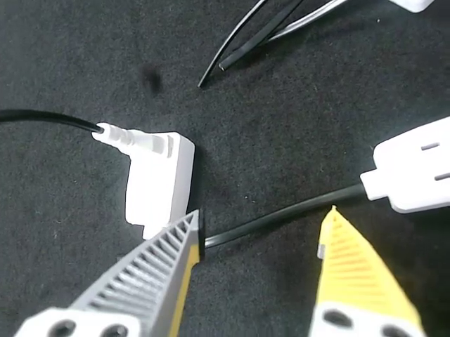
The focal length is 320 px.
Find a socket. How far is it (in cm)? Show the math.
Position in the image: (415, 172)
Edges: (405, 132), (405, 213)
Size in pixels = 213 - 132 = 81 px
Physical size ≈ 3.1 cm
Depth = focal length · physical size / size in pixels = 320 · 3.1 / 81 = 12.2 cm
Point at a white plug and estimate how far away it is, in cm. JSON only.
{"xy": [158, 185], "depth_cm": 16.0}
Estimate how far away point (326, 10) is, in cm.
15.9
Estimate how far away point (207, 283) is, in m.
0.156
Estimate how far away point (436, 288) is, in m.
0.121
